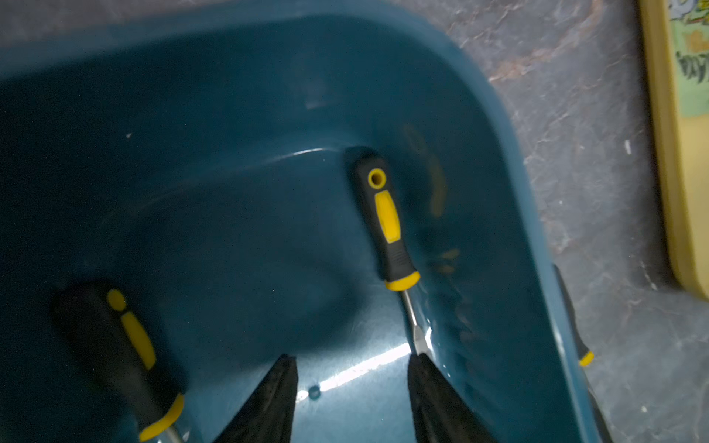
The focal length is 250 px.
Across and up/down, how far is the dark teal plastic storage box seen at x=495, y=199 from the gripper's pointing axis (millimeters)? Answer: right: 44 mm and up: 60 mm
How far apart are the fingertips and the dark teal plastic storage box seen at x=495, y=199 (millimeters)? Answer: 75 mm
